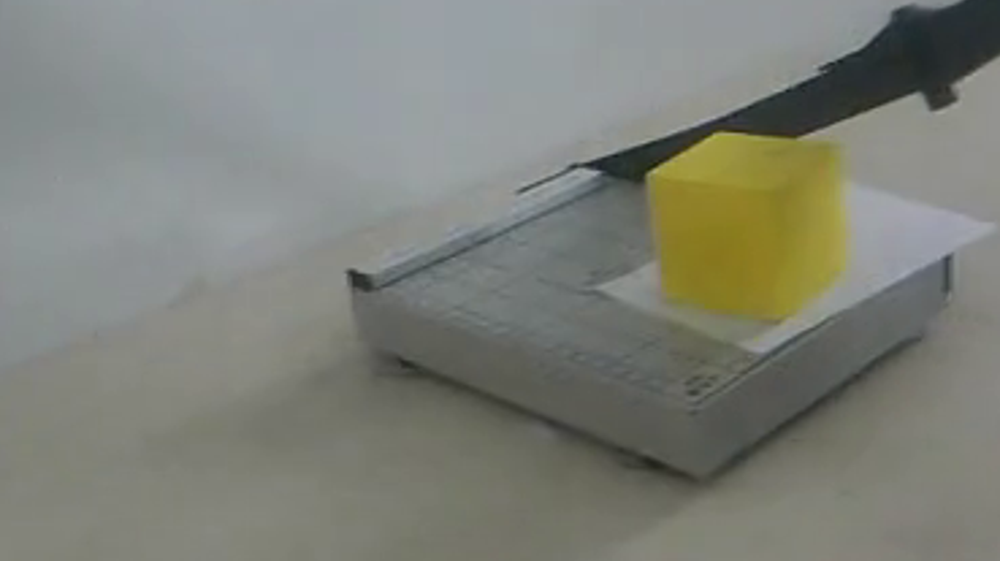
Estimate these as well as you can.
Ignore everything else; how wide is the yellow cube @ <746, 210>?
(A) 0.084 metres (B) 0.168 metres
(A) 0.084 metres
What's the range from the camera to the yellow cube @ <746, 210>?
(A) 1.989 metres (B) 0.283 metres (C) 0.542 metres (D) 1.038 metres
(C) 0.542 metres
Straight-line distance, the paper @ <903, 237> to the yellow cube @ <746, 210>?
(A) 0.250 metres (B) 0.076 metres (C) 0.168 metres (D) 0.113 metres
(D) 0.113 metres
